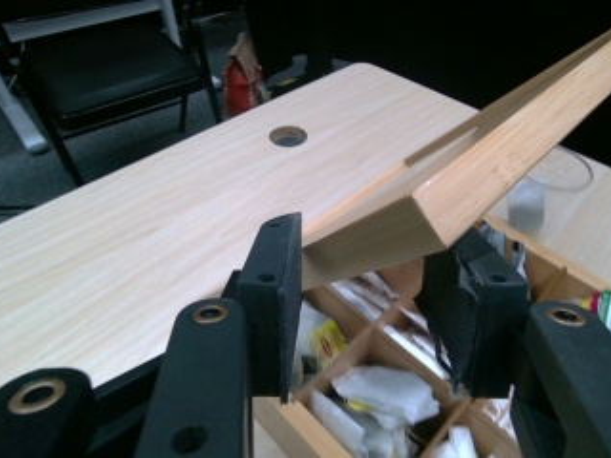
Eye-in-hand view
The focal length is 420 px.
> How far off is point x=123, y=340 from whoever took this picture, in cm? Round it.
34 cm
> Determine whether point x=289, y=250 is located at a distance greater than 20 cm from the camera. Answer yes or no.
no
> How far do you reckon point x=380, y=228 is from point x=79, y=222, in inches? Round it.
17 in
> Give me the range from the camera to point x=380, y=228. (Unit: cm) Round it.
8 cm
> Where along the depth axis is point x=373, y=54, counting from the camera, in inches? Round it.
53 in
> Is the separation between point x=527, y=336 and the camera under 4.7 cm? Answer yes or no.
no
